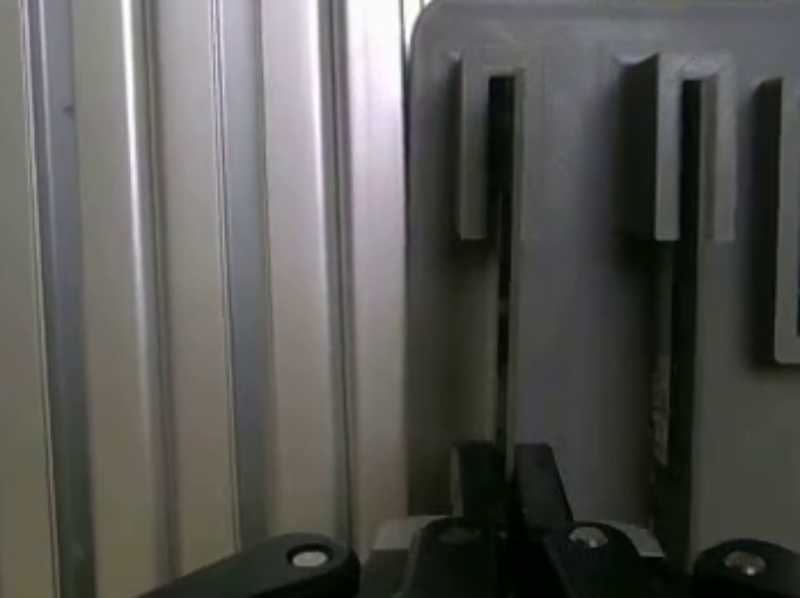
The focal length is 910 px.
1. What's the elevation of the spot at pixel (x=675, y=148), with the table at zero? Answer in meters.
0.029
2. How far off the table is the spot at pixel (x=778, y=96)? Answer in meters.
0.018
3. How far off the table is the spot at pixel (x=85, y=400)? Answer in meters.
0.000
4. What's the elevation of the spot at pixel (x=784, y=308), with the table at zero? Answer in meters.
0.019
